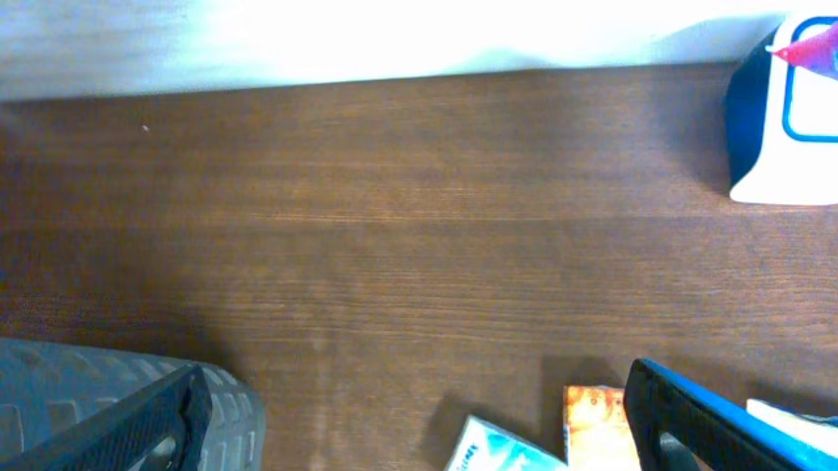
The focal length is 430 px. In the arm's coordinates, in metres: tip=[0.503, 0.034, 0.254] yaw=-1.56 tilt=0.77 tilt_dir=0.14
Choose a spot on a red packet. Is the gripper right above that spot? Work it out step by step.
Red packet: pixel (809, 54)
Spot straight below the gripper: (457, 374)
Gap right in the image ≈ 0.252 m
Gap up in the image ≈ 0.215 m
Image right, in the arm's axes = (cos(yaw), sin(yaw)) = (cos(-1.56), sin(-1.56)) = (0.011, -1.000)
Image up, in the arm's axes = (-sin(yaw), cos(yaw)) = (1.000, 0.011)
Move = gap right × image right + gap up × image up = 0.252 × (0.011, -1.000) + 0.215 × (1.000, 0.011) = (0.218, -0.250) m
Target = tip + move = (0.503, 0.034) + (0.218, -0.250) = (0.721, -0.216) m
Length of the move = √(0.218² + (-0.250)²) = 0.332 m
Lined up (within 0.02 m)? 0.332 ≥ 0.02, so no
